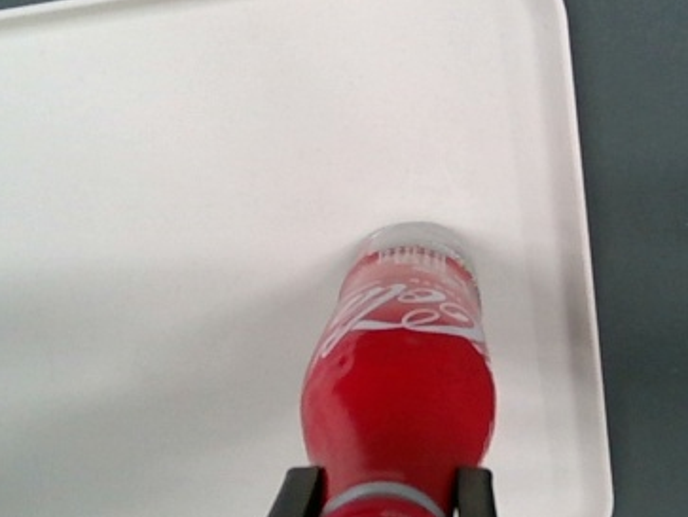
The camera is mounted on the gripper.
**Question:** Judge whether the tray @ 95,279 lies more than 43 centimetres away from the camera. Return a boolean.
**Answer:** False

**Question:** Is pixel 548,423 in excess of 22 centimetres from the lens? Return a boolean.
**Answer:** True

**Question:** Does this frame include the coke bottle? Return a boolean.
**Answer:** True

